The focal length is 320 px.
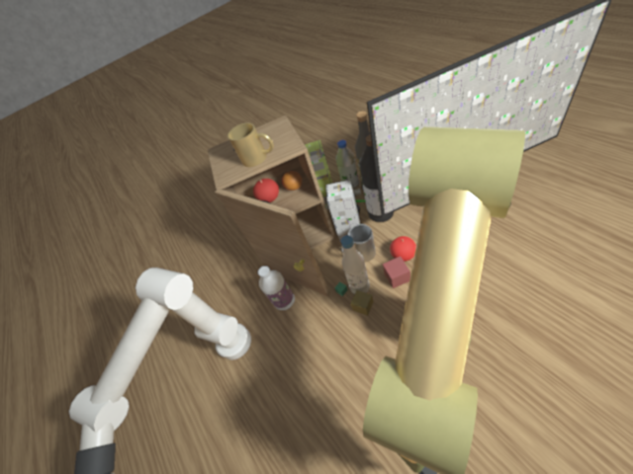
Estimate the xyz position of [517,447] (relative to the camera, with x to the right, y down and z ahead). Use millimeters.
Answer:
(407, 427, 645)

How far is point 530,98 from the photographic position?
81.0 centimetres

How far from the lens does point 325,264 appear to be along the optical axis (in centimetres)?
103.3

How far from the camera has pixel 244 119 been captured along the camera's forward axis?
1.75 metres

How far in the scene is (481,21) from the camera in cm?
177.8

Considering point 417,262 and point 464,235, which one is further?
point 417,262

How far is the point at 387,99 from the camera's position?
0.67 m

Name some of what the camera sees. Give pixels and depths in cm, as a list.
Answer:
- monitor (486, 95): 75.3 cm
- box (342, 206): 93.9 cm
- bottle (354, 266): 82.5 cm

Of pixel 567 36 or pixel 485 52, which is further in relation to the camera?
pixel 567 36

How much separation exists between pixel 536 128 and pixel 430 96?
42.1 centimetres

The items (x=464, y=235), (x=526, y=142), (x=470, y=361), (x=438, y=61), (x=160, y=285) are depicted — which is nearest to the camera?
(x=464, y=235)

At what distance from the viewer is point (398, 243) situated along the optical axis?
93.0 cm

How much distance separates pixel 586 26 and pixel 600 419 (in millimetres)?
844

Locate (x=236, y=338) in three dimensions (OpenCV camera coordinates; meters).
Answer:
(-0.223, 0.283, 0.892)

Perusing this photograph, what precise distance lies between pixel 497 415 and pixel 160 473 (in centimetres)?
79.7

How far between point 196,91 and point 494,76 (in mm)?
1968

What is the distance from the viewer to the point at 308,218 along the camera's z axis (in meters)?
1.16

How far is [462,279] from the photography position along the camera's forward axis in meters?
0.38
